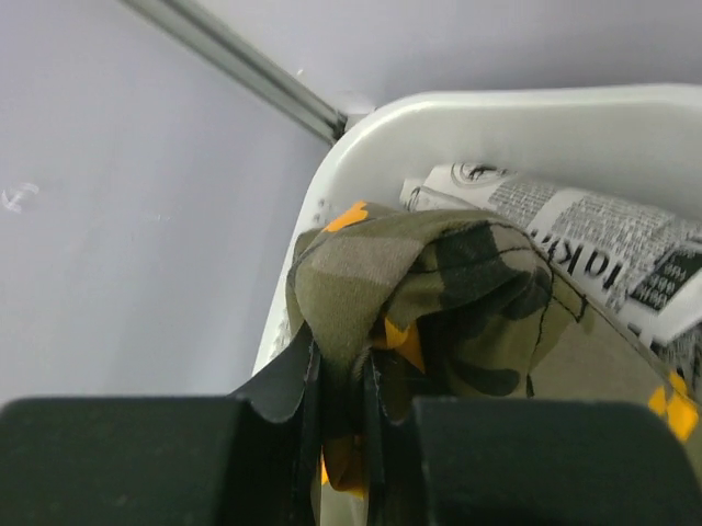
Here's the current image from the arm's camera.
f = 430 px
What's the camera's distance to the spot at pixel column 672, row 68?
around 28.5 centimeters
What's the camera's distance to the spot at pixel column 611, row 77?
around 31.0 centimeters
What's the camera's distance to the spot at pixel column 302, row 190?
around 54.1 centimeters
